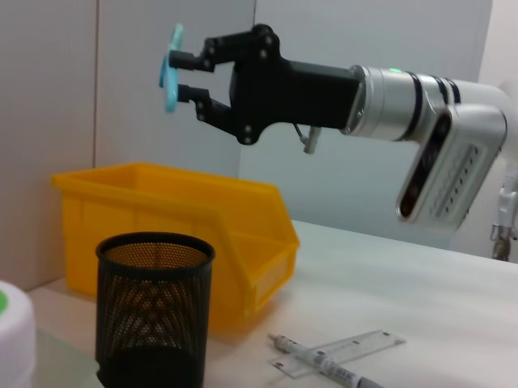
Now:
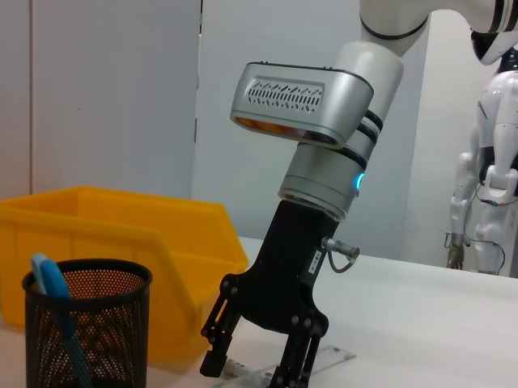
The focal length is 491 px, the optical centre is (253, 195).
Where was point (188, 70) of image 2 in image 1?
hidden
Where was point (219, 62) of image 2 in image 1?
hidden
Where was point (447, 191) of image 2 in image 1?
[497, 182]
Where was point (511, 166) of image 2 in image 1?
out of view
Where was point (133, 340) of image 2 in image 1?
[196, 312]
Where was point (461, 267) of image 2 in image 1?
[507, 260]
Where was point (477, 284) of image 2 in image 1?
out of view
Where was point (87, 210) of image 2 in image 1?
[145, 185]
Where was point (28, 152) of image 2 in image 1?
[93, 127]
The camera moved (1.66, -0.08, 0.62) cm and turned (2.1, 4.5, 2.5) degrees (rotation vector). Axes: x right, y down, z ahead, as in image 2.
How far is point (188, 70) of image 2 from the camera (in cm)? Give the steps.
In image 1: hidden, so can't triangulate
Estimated depth ≈ 86.9 cm
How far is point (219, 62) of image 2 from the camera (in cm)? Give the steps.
In image 1: hidden, so can't triangulate
Estimated depth ≈ 89.4 cm
